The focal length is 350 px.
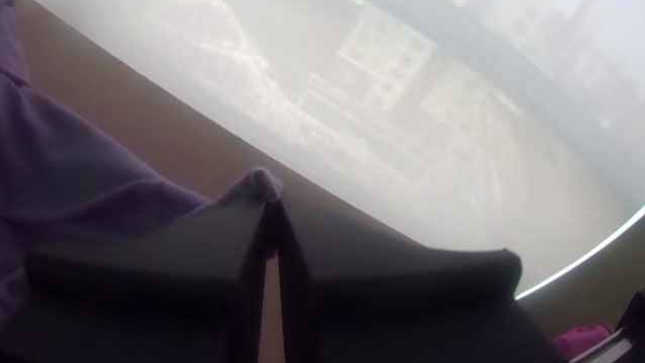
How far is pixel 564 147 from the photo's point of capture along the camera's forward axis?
474 millimetres

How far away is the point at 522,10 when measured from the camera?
36.6cm

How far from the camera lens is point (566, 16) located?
0.346 m

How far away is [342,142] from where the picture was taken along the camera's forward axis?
0.610 m

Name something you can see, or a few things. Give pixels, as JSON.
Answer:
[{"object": "shirt", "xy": [21, 152]}]

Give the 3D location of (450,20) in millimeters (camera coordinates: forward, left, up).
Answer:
(413, -181, 206)

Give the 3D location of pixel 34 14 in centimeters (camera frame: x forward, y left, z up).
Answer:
(32.8, 41.0, 21.9)

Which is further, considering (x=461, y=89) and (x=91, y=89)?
(x=461, y=89)

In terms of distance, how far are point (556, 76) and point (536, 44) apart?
0.196 ft

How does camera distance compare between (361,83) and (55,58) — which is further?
(361,83)

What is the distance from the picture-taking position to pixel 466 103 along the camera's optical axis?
49.0cm

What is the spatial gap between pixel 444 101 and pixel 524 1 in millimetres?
196

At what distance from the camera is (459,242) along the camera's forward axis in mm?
681

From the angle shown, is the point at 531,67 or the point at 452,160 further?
the point at 452,160

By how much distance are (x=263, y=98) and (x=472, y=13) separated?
0.379 m

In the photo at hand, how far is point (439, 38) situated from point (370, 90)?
139 mm

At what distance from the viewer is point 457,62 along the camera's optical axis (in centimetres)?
45.1

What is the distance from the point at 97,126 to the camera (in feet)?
0.997
